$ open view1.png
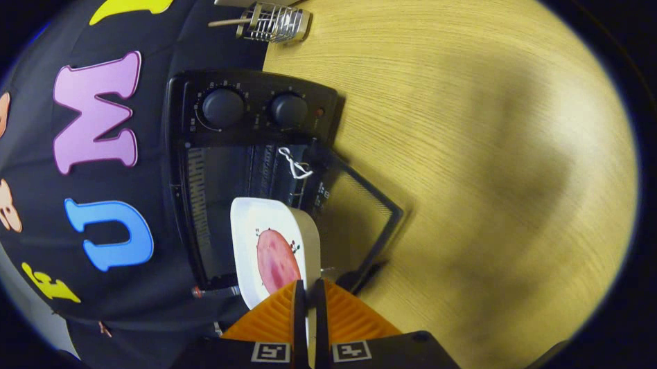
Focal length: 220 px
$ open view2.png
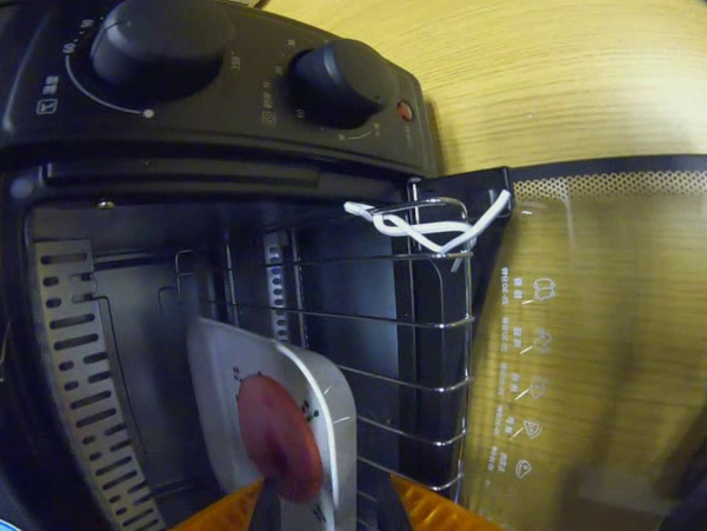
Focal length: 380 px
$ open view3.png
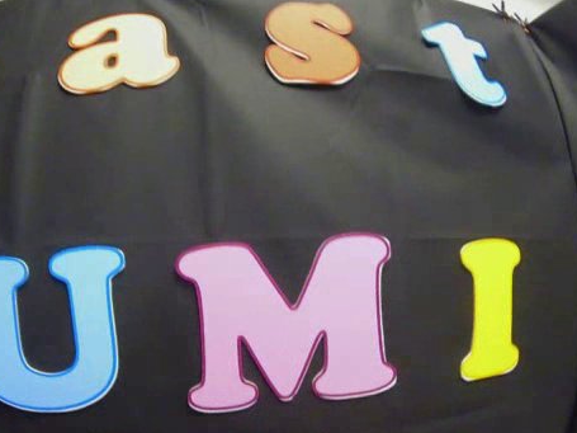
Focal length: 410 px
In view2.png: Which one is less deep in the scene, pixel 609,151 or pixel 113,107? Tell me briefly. Pretty sure it's pixel 113,107.
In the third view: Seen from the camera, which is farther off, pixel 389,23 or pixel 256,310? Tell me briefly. Pixel 389,23 is farther.
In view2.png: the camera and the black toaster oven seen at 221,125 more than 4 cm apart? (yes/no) Yes.
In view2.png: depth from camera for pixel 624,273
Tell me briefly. Close to 12.9 cm.
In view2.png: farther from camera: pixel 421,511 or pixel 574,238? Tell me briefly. Looks like pixel 574,238.
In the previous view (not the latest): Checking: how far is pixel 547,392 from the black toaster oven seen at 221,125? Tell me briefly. Approximately 17.0 cm.
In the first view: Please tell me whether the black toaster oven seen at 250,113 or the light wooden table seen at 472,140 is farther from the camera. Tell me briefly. The black toaster oven lies farther out.
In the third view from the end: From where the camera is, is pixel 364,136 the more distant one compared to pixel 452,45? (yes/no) Yes.
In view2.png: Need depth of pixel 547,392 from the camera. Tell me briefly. Depth: 14.4 cm.
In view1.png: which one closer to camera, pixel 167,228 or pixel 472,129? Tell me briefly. Pixel 472,129 sits closer.
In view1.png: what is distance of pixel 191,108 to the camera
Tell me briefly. 14.6 cm from the camera.
